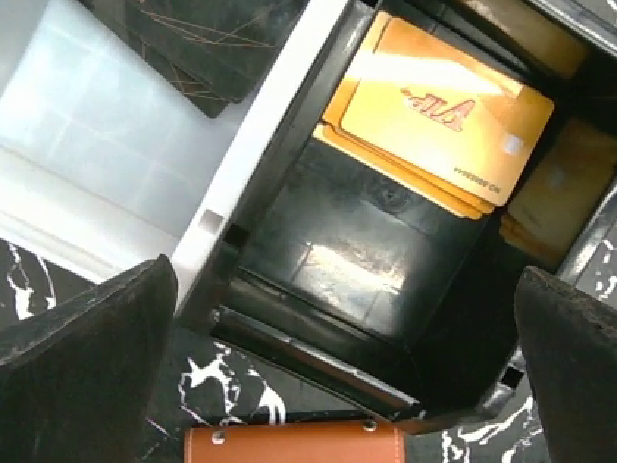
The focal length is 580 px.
(1) Looking at this photo, what's the depth of the spot at pixel (382, 112)? A rough figure will do.
Solution: 0.25 metres
(2) Under 0.14 metres from the camera, the spot at pixel (269, 47)?
Solution: No
(3) Check whether the distance from the camera to the spot at pixel (558, 66) exceeds 0.39 metres.
Solution: No
(4) Quick check: how far is the spot at pixel (171, 410) from the spot at pixel (24, 116)? A rough figure will do.
Solution: 0.15 metres
(5) What distance is the spot at pixel (171, 410) from the camera at? A rough figure will do.
Solution: 0.29 metres
(6) How far from the camera would you say the spot at pixel (33, 122) is? A rough figure will do.
Solution: 0.26 metres
(7) I'd like the distance from the camera to the spot at pixel (24, 116). A rough figure will do.
Solution: 0.26 metres
(8) Need depth of the spot at pixel (423, 350) from the camera. A rough figure will do.
Solution: 0.27 metres
